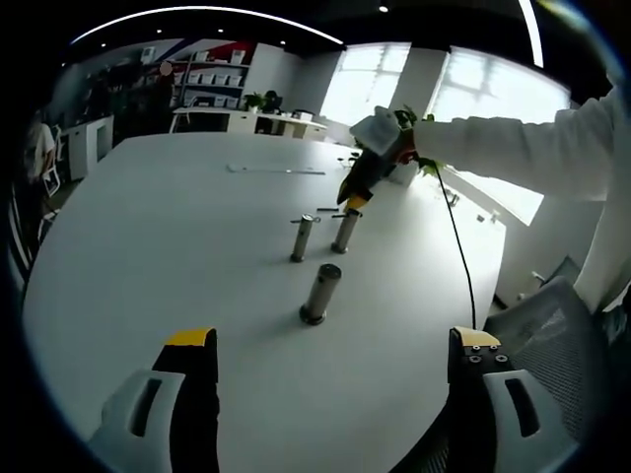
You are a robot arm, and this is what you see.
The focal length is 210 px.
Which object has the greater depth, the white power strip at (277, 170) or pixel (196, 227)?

The white power strip at (277, 170), it's more distant.

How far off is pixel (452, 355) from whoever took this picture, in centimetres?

It's roughly 8.2 centimetres from the lens.

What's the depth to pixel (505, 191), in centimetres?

163.5 centimetres.

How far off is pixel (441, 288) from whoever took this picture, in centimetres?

Estimated at 31.0 centimetres.

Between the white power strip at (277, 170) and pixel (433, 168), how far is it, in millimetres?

Around 681 millimetres, point to point.

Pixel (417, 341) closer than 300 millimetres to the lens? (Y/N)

Y

